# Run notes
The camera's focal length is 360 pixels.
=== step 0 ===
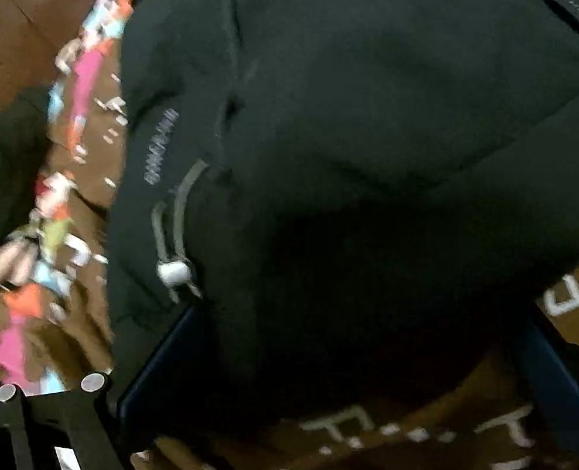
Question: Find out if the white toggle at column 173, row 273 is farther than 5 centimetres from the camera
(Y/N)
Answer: Y

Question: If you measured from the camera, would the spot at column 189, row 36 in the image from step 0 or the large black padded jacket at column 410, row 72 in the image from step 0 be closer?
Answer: the large black padded jacket at column 410, row 72 in the image from step 0

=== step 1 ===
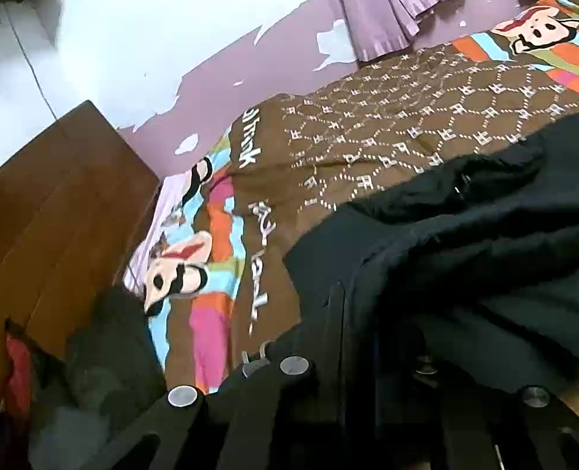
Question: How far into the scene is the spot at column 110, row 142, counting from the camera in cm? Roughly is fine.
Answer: 122 centimetres

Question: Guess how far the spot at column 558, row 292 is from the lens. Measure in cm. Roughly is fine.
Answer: 12 centimetres

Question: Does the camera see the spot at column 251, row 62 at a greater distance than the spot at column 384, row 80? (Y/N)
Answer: Y

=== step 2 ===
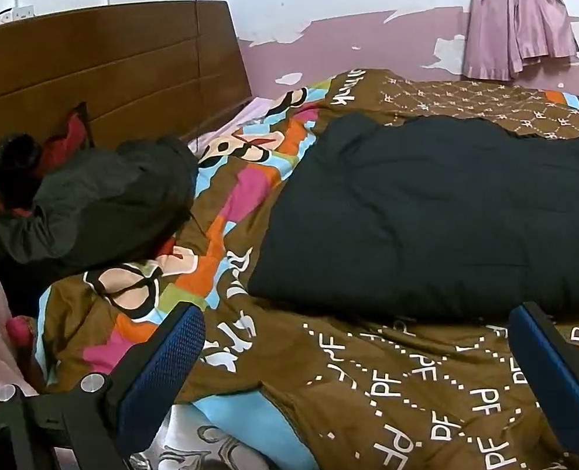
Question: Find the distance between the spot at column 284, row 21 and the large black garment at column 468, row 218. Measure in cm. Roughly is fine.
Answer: 140 centimetres

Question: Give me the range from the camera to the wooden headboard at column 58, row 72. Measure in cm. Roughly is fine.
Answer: 64 centimetres

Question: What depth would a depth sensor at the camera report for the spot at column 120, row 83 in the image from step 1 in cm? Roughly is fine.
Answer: 123 centimetres

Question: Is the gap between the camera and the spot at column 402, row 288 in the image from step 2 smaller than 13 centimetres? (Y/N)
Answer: N

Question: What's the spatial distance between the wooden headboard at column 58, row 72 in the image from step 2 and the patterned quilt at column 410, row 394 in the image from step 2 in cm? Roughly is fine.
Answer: 89 centimetres

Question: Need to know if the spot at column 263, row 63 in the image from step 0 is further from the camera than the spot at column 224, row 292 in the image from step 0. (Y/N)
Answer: Y

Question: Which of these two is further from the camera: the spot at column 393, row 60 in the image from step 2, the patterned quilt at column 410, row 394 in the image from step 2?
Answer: the spot at column 393, row 60 in the image from step 2

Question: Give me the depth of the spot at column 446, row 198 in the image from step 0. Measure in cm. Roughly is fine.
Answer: 9 centimetres

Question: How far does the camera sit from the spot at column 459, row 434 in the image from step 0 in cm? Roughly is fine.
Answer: 8 centimetres

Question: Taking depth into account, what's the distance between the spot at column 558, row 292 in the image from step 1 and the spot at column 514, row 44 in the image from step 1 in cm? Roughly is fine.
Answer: 115 centimetres

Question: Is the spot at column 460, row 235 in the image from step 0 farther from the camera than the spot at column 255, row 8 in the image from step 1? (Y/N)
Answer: N

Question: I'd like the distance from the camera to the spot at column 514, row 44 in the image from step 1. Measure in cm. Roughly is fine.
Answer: 86 centimetres

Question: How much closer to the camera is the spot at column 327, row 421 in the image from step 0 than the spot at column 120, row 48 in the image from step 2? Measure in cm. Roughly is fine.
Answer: 72 centimetres

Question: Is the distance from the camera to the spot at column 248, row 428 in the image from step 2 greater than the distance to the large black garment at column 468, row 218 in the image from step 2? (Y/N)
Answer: N

